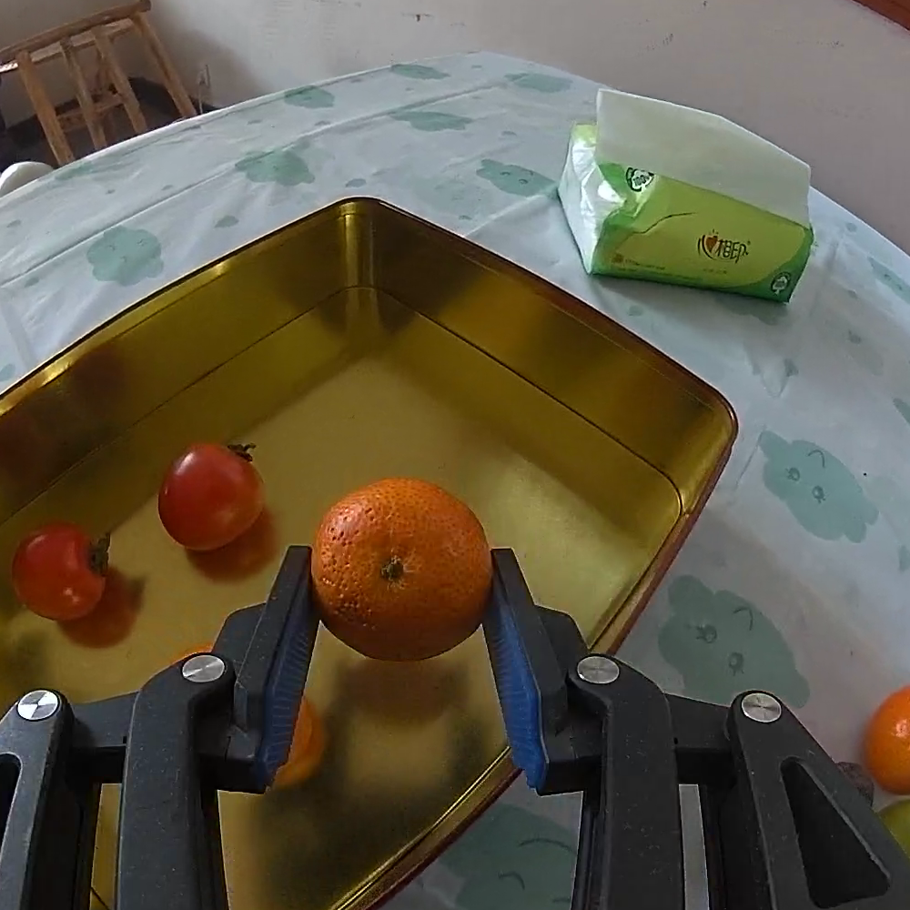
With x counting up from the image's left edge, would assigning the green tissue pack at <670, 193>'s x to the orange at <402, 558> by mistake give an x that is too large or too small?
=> too large
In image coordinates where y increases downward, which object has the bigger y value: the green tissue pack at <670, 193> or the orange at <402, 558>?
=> the orange
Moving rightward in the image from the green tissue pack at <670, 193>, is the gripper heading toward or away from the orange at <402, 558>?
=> away from
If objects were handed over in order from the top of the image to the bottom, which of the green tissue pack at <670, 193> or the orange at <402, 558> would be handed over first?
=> the green tissue pack
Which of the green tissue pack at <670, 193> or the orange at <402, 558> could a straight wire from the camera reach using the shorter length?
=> the orange
